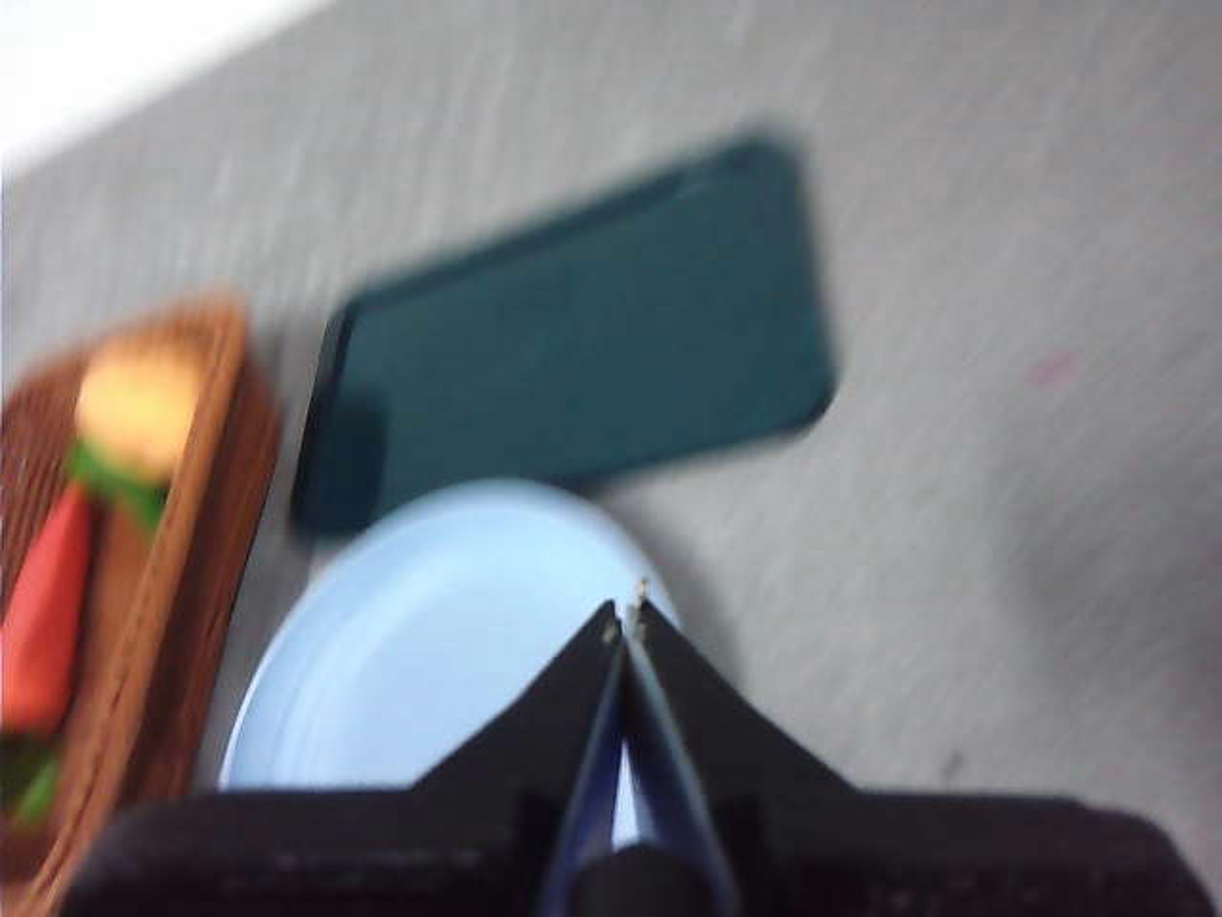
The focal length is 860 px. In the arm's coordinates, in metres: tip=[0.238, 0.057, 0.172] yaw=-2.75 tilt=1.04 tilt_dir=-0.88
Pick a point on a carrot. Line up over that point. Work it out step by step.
Carrot: at (42, 602)
Where the gripper would land: (879, 854)
Gap right in the picture: about -0.397 m
Gap up in the picture: about 0.140 m
Picture right, in the arm's axes = (cos(yaw), sin(yaw)) = (cos(-2.75), sin(-2.75)) = (-0.924, -0.382)
Picture up, in the arm's axes = (-sin(yaw), cos(yaw)) = (0.382, -0.924)
Move = gap right * picture right + gap up * picture up = -0.397 * (-0.924, -0.382) + 0.140 * (0.382, -0.924) = (0.420, 0.022) m
Target = tip + move = (0.238, 0.057) + (0.420, 0.022) = (0.658, 0.079) m
Distance to move = sqrt(0.420^2 + 0.022^2) = 0.421 m
Lined up already (within 0.02 m)? 0.421 >= 0.02, so no
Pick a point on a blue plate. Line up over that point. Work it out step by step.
Blue plate: at (422, 652)
Where the gripper would land: (879, 854)
Gap right in the picture: about -0.171 m
Gap up in the picture: about 0.087 m
Picture right, in the arm's axes = (cos(yaw), sin(yaw)) = (cos(-2.75), sin(-2.75)) = (-0.924, -0.382)
Picture up, in the arm's axes = (-sin(yaw), cos(yaw)) = (0.382, -0.924)
Move = gap right * picture right + gap up * picture up = -0.171 * (-0.924, -0.382) + 0.087 * (0.382, -0.924) = (0.191, -0.015) m
Target = tip + move = (0.238, 0.057) + (0.191, -0.015) = (0.429, 0.042) m
Distance to move = sqrt(0.191^2 + (-0.015)^2) = 0.192 m
Lined up already (within 0.02 m)? 0.192 >= 0.02, so no
